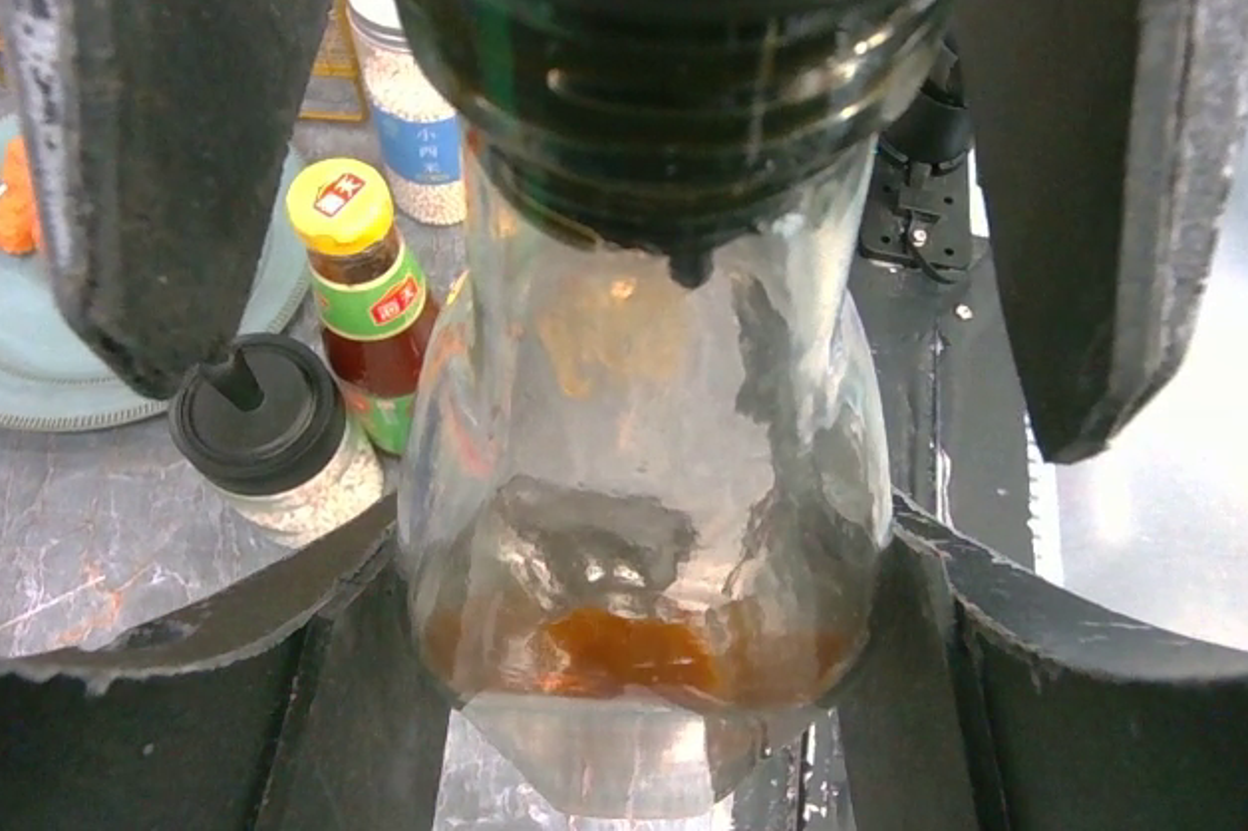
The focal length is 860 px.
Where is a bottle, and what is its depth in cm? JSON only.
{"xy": [378, 309], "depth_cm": 31.7}
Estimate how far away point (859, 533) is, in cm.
9.2
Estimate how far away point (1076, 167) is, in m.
0.059
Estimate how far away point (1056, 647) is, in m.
0.066
